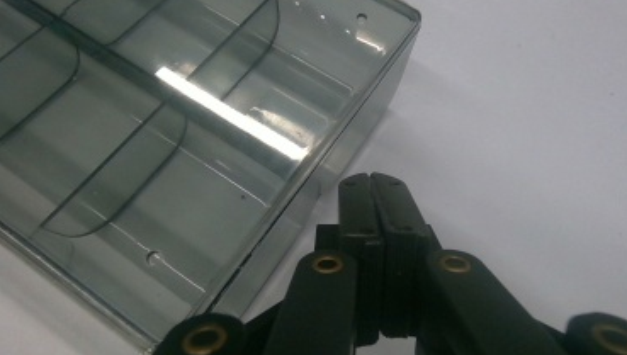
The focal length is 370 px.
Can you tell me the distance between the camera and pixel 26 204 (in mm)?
144

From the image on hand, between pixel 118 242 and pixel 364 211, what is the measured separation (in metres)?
0.101

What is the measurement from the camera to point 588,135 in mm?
158

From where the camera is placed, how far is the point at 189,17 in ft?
0.588

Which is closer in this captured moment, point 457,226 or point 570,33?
point 457,226

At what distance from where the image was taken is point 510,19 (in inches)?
7.20

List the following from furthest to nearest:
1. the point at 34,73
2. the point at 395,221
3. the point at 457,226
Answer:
the point at 34,73 → the point at 457,226 → the point at 395,221

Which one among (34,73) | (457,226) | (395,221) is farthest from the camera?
(34,73)

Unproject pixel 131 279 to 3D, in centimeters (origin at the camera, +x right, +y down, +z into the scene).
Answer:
(-6.5, 3.6, 13.4)

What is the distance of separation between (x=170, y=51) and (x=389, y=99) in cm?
10.2

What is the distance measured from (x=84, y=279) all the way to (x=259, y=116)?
89 millimetres

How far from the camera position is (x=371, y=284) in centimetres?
7.5

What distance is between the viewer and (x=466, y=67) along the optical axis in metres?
0.172

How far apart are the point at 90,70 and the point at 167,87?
3.5 cm

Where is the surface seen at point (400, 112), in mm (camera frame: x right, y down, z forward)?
(38, -28, 162)

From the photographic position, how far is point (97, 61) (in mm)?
168

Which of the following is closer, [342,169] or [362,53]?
[342,169]

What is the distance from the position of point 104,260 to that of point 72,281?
12 millimetres

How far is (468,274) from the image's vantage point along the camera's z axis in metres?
0.066

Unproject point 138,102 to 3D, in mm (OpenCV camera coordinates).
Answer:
(-75, -32, 161)

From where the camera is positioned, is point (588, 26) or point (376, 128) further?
point (588, 26)

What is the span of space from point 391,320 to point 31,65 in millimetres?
184

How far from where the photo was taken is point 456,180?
5.89 inches
